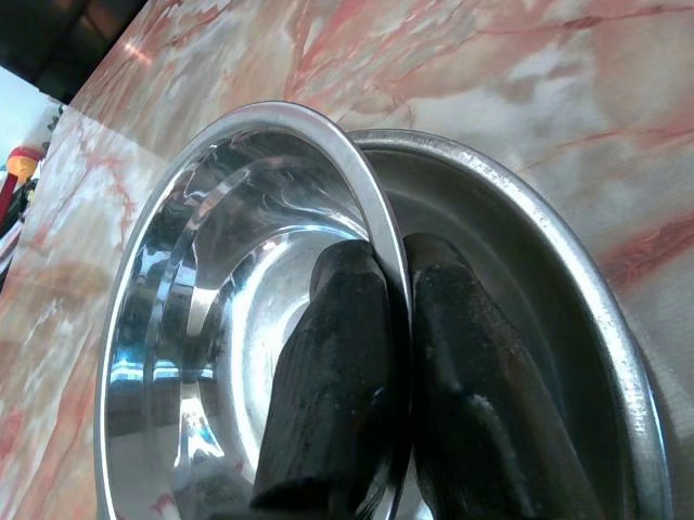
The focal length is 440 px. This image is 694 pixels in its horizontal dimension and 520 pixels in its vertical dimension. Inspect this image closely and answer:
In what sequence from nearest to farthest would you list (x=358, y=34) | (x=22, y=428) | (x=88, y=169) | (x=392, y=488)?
(x=392, y=488), (x=358, y=34), (x=22, y=428), (x=88, y=169)

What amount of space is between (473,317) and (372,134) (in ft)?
0.370

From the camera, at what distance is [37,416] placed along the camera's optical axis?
34.4 centimetres

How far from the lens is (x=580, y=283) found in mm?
101

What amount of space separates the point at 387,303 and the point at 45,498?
32.4cm

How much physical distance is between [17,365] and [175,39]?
15.33 inches

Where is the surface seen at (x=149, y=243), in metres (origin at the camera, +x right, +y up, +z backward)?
(-0.074, 0.004, -0.161)

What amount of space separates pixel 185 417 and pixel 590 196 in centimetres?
15.7

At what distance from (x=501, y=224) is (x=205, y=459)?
0.130 meters

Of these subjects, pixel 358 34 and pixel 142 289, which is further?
pixel 358 34

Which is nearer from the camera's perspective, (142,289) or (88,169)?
(142,289)

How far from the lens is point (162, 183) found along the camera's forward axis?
156 millimetres

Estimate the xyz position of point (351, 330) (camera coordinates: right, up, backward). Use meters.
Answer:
(0.000, -0.011, -0.061)

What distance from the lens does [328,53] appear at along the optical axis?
0.851 feet

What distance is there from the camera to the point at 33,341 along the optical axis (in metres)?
0.435

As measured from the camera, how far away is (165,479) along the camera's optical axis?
0.150 metres

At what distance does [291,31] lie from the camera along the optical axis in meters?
0.304

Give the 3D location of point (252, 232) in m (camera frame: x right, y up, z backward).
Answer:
(-0.036, 0.008, -0.164)

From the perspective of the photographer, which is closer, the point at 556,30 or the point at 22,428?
the point at 556,30

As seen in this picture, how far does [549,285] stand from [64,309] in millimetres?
431

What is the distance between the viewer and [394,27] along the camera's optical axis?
0.227 m

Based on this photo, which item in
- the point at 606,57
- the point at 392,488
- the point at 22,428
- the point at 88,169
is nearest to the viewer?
the point at 392,488

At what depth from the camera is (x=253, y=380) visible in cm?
16.4
